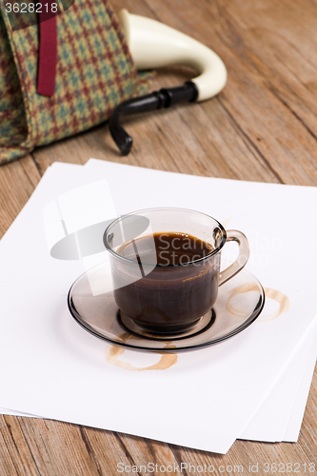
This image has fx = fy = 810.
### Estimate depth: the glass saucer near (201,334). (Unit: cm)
The glass saucer near (201,334) sits about 56.6 cm away.

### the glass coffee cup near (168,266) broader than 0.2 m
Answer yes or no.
no

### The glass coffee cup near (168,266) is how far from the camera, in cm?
Somewhere near 53.5 cm.

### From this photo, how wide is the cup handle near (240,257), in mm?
21 mm wide.

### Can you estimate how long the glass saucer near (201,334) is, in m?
Somewhere around 0.134 m.

